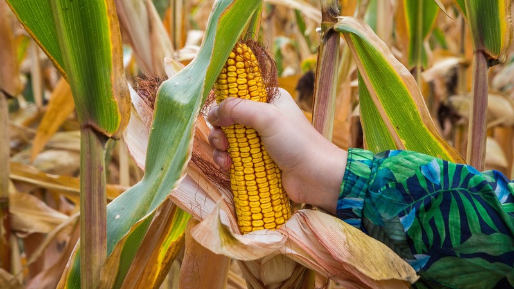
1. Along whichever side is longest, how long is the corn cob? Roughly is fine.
It's about 0.17 m long.
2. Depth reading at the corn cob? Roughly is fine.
Roughly 0.70 m.
